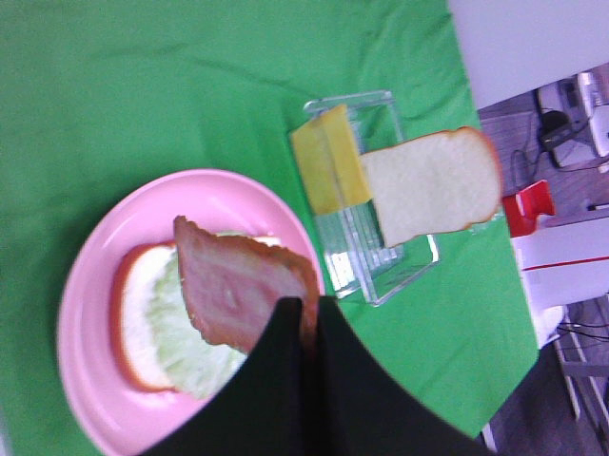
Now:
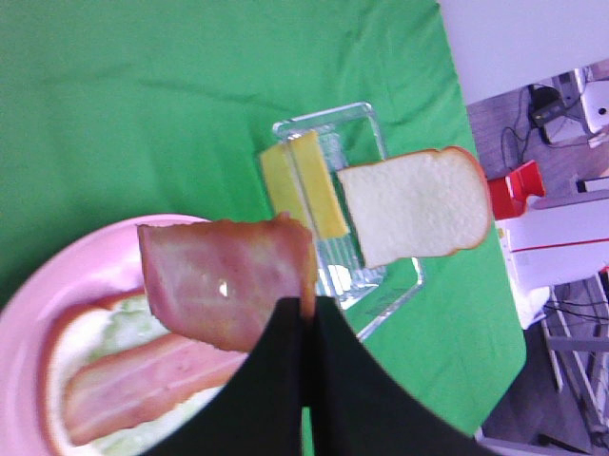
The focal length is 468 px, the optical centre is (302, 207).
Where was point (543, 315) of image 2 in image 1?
[557, 336]
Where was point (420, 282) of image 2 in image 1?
[436, 259]
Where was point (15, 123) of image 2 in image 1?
[91, 86]
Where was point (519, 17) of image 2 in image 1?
[526, 26]
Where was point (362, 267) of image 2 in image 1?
[381, 246]
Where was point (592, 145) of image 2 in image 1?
[602, 171]
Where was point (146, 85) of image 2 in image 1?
[195, 64]
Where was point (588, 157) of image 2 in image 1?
[598, 182]
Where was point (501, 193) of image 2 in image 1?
[512, 211]
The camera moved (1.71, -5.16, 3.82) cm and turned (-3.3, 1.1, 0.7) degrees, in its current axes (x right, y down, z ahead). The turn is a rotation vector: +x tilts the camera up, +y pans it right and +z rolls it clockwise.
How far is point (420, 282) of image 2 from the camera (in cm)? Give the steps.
Same point in image 1: (436, 259)
Lens distortion: small
Corrected for the turn = (436, 259) rotated by (3.3, -1.1, -0.7) degrees = (426, 230)
Disparity in y = 230 − 282 = -52 px
Pixels from centre = 230 − 207 = 23 px
Depth = (focal length × move down − pixels from centre × move ahead) / disparity = (468 × (-5.16) − 23 × 3.82) / (-52) = (-2414.88 − 87.86) / (-52) = -2502.74 / (-52) = 48.1 cm
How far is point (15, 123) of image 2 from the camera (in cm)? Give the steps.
Same point in image 1: (91, 86)
Lens distortion: small
Corrected for the turn = (91, 86) rotated by (3.3, -1.1, -0.7) degrees = (75, 58)
Disparity in y = 58 − 123 = -65 px
Pixels from centre = 58 − 207 = -149 px
Depth = (focal length × move down − pixels from centre × move ahead) / disparity = (468 × (-5.16) − (-149) × 3.82) / (-65) = (-2414.88 − (-569.18)) / (-65) = -1845.7 / (-65) = 28.4 cm
